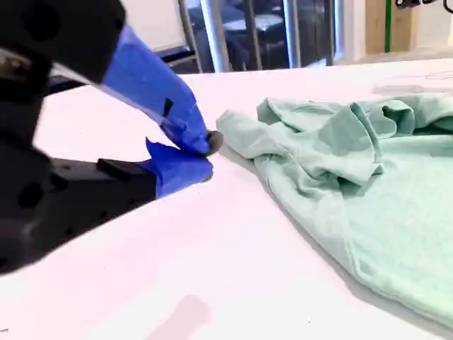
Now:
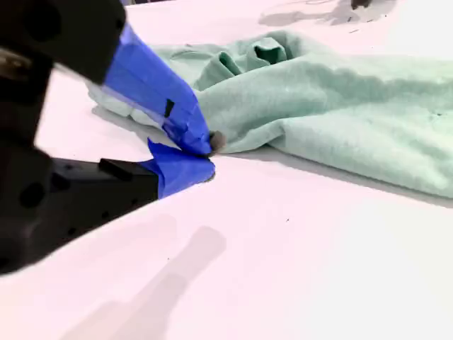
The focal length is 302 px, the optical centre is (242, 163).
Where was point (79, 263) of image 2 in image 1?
[210, 269]
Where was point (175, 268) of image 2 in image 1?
[310, 288]
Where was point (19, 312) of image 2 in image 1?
[160, 311]
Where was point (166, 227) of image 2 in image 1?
[292, 240]
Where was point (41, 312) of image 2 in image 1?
[180, 314]
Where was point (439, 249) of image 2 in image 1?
out of view
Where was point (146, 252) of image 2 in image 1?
[274, 266]
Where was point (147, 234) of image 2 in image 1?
[273, 246]
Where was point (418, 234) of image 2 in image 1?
out of view
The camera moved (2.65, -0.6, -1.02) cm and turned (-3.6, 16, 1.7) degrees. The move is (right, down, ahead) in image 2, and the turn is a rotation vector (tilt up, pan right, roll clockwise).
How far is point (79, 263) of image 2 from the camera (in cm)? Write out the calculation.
Same point in image 1: (210, 269)
Lens distortion: too large to triangulate
Estimated depth ≈ 16.4 cm
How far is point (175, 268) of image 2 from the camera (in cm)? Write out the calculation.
Same point in image 1: (310, 288)
Lens distortion: too large to triangulate
Estimated depth ≈ 15.7 cm
